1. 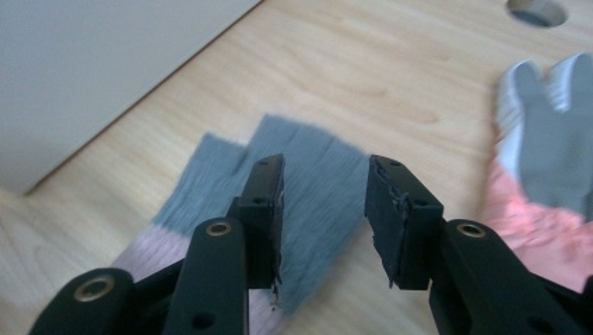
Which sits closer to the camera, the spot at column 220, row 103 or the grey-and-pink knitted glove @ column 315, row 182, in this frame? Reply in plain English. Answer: The grey-and-pink knitted glove @ column 315, row 182 is nearer the lens.
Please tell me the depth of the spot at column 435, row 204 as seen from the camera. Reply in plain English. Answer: Roughly 2.9 inches from the viewpoint.
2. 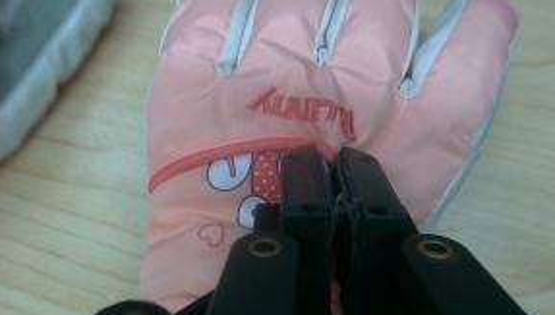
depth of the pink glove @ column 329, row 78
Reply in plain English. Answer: 5.4 inches from the camera.
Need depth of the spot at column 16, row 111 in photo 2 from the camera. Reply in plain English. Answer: The camera is 6.0 inches from the spot at column 16, row 111 in photo 2.
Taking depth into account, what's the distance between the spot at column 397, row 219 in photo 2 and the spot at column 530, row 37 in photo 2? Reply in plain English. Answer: Straight line: 6.8 inches.
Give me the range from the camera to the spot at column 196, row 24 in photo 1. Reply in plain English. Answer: I'd say 9.5 inches.
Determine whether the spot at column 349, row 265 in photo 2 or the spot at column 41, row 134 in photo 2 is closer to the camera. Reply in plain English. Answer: The spot at column 349, row 265 in photo 2 is in front.
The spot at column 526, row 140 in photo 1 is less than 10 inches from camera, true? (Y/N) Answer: Y
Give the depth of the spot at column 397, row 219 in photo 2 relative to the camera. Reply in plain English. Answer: Close to 3.0 inches.
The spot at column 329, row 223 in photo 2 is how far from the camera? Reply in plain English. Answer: Around 3.2 inches.
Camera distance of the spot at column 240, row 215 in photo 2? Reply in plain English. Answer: That's 4.4 inches.
